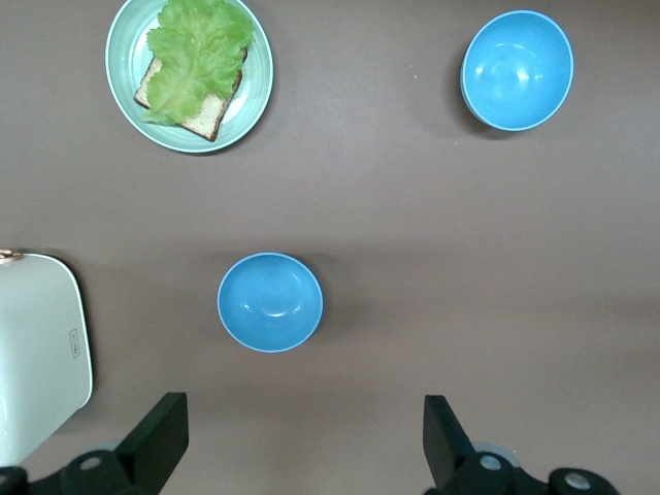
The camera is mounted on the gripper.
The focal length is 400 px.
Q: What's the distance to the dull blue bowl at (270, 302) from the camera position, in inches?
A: 22.0 in.
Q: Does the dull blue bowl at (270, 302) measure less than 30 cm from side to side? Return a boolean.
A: True
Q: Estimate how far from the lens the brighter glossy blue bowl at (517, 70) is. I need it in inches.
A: 19.9 in.
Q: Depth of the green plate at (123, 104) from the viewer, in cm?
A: 48.1 cm.
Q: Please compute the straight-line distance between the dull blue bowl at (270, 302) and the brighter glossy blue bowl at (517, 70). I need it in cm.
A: 44.4 cm.
